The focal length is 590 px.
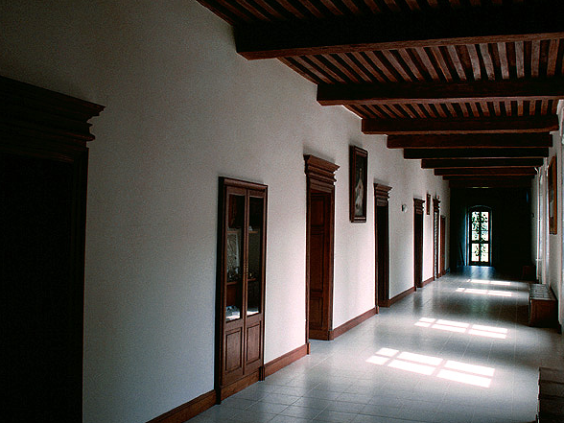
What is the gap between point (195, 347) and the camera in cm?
527

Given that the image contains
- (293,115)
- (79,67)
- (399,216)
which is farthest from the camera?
(399,216)

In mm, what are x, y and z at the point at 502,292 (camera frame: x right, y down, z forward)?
(6150, 2251, 16739)

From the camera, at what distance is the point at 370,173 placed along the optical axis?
11.4 metres

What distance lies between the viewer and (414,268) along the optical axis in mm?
16515

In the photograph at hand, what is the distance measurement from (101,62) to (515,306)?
11.9 meters

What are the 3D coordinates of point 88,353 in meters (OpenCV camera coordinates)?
(-1.31, 0.96, 3.96)

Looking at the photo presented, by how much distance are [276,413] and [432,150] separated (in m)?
11.0

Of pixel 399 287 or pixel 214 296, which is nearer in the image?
pixel 214 296

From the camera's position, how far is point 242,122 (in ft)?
20.0

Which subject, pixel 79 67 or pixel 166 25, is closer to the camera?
pixel 79 67

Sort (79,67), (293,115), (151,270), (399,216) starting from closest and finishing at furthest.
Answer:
(79,67) < (151,270) < (293,115) < (399,216)

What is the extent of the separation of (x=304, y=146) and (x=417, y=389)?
3.37m

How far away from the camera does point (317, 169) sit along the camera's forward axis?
8256 mm

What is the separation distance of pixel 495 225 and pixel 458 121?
18267 mm

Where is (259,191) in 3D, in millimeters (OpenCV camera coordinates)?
(-244, -218, 6365)

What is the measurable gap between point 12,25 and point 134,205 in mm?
1530

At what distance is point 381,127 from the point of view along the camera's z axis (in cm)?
1072

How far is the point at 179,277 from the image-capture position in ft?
16.4

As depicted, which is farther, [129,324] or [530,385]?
[530,385]

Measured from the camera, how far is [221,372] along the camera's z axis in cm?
563

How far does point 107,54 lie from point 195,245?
1.85 metres

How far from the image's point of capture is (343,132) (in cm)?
970
